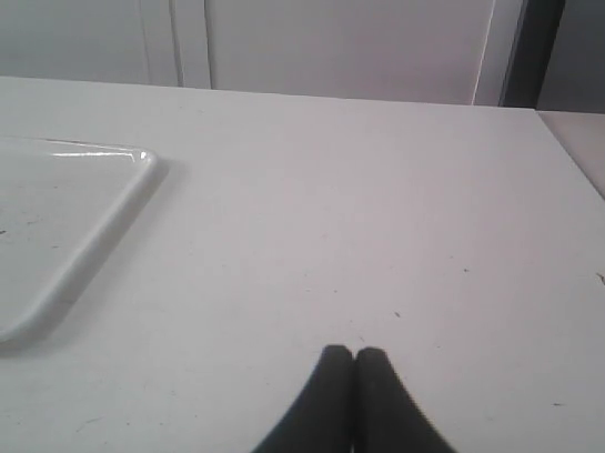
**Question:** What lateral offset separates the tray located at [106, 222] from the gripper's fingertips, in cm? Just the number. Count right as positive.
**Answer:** -19.3

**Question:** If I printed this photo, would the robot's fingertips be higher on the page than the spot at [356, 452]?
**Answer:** yes

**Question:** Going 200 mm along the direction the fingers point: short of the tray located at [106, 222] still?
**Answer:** yes

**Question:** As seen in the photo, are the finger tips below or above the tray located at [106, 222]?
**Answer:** below

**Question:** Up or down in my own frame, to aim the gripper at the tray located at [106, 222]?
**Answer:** down

